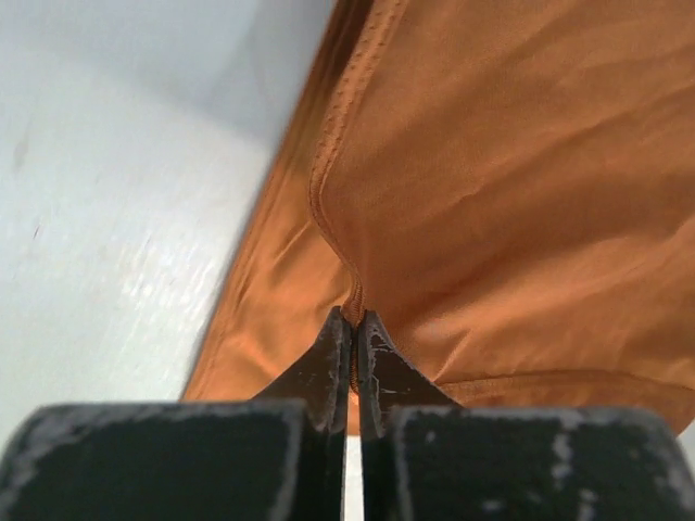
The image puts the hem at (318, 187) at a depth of 17.2 cm.
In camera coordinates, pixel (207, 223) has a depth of 17.0 cm.
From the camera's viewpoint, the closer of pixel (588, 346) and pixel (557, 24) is pixel (557, 24).
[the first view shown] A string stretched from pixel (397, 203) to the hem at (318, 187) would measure 3.4 cm.
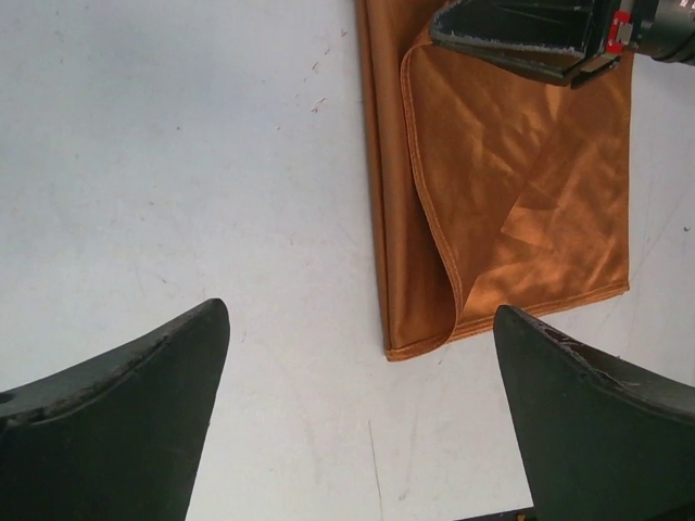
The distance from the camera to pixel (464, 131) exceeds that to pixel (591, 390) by 21.1 cm.
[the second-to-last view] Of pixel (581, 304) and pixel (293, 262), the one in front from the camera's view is pixel (293, 262).
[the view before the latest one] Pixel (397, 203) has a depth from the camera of 18.5 cm.
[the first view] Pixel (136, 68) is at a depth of 13.7 cm.
